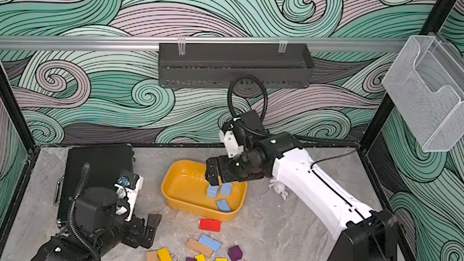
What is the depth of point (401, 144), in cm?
107.7
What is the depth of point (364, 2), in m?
0.905
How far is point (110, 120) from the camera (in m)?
1.224
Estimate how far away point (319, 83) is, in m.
1.078
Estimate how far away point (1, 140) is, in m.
1.094
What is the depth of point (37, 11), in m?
0.930
